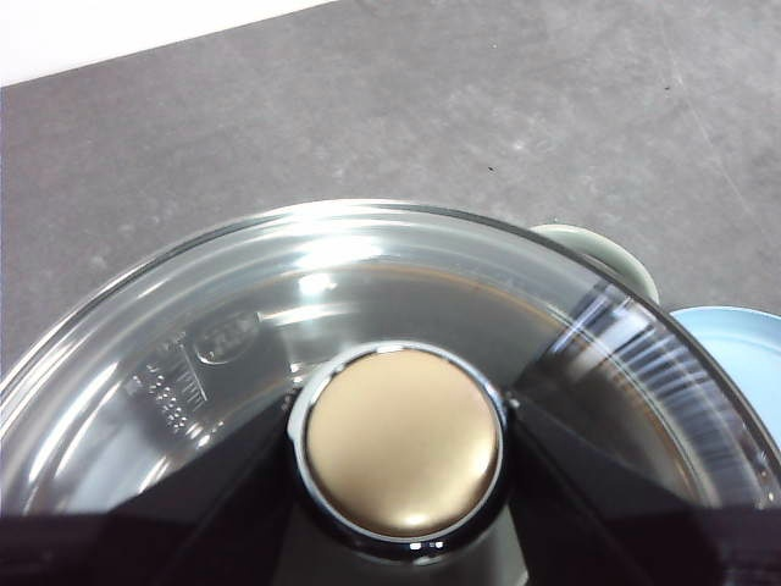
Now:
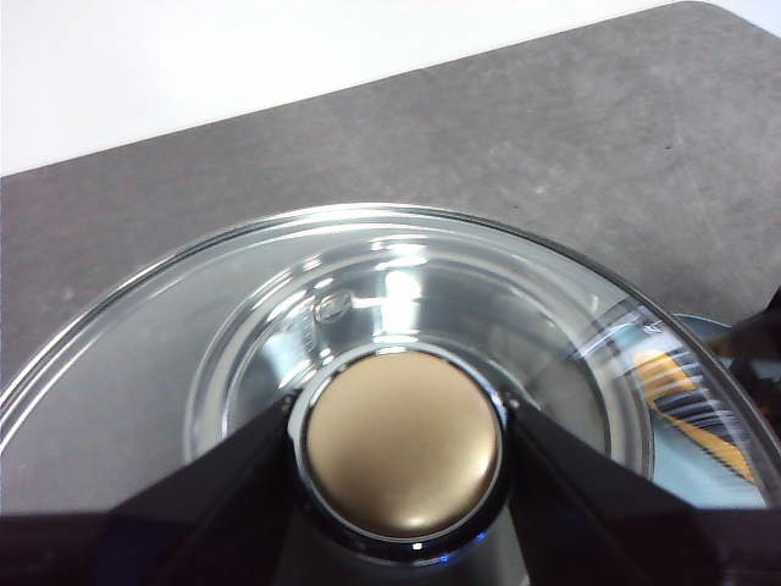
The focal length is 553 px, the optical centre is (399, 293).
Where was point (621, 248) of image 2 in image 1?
[629, 218]
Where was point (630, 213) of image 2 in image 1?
[633, 171]
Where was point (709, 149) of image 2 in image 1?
[715, 89]
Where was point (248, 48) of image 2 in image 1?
out of view
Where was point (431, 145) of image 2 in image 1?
[373, 92]
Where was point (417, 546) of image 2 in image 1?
moved
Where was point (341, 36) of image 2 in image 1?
out of view
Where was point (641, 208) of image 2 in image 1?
[646, 165]
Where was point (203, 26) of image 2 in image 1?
out of view
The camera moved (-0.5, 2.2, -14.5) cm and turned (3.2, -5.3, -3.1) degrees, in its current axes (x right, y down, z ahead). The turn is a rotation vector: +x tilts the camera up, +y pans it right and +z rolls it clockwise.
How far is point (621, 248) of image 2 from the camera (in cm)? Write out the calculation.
Match in image 1: (629, 218)
Lens distortion: small
With the camera's turn undone = (629, 218) rotated by (-3.2, 5.3, 3.1) degrees = (693, 261)
Disparity in x = 693 − 621 = 72 px
Pixels from centre = 693 − 399 = 294 px
Depth = (focal length × move right − pixels from centre × move ahead) ÷ disparity = (553 × (-0.5) − 294 × (-14.5)) ÷ 72 = (-276.5 − (-4263)) ÷ 72 = 3986.5 ÷ 72 = 55.4 cm
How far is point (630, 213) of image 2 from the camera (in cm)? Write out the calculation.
Match in image 1: (633, 171)
Lens distortion: small
With the camera's turn undone = (633, 171) rotated by (-3.2, 5.3, 3.1) degrees = (699, 213)
Disparity in x = 699 − 630 = 69 px
Pixels from centre = 699 − 399 = 300 px
Depth = (focal length × move right − pixels from centre × move ahead) ÷ disparity = (553 × (-0.5) − 300 × (-14.5)) ÷ 69 = (-276.5 − (-4350)) ÷ 69 = 4073.5 ÷ 69 = 59.0 cm
